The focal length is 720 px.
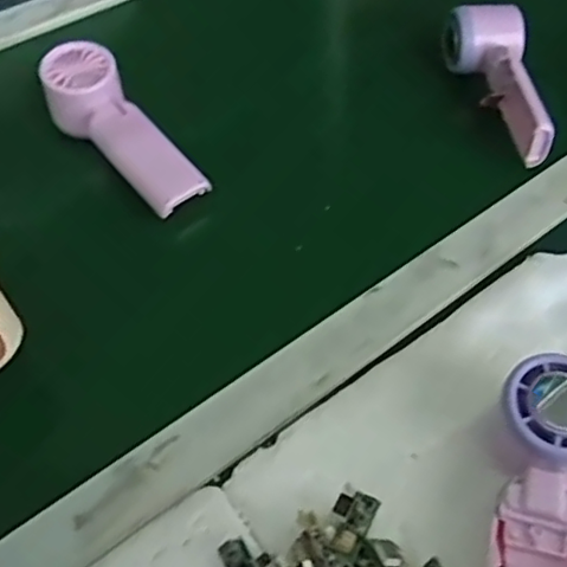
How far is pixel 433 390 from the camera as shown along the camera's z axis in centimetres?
42.5

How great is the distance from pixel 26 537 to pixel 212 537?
0.315ft

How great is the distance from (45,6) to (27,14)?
0.70 inches

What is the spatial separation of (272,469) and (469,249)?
0.665 ft

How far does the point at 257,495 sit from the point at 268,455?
0.88 inches

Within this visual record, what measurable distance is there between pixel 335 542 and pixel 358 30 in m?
0.623

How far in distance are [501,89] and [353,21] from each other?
310 mm

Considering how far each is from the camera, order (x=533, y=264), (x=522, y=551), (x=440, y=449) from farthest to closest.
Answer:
(x=533, y=264)
(x=440, y=449)
(x=522, y=551)

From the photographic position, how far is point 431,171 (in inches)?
23.69

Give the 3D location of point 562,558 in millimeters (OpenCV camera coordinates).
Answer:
(134, 131, 350)

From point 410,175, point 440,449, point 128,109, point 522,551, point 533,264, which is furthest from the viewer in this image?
point 410,175

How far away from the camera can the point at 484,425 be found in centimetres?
40.2

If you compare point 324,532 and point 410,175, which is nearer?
point 324,532

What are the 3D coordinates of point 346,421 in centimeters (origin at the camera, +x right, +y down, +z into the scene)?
(3.6, 7.8, 41.5)

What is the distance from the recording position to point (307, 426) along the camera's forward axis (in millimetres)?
414

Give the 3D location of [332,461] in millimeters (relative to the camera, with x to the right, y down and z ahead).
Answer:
(28, 98, 410)

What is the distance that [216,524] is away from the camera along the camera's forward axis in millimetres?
388

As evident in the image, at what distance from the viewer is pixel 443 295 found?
47.8 centimetres

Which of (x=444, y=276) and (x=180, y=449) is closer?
(x=180, y=449)

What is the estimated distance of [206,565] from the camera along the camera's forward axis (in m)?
0.373

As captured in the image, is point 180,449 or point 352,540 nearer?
point 352,540

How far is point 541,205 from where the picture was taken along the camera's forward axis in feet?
1.667

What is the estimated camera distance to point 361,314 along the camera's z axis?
18.45 inches
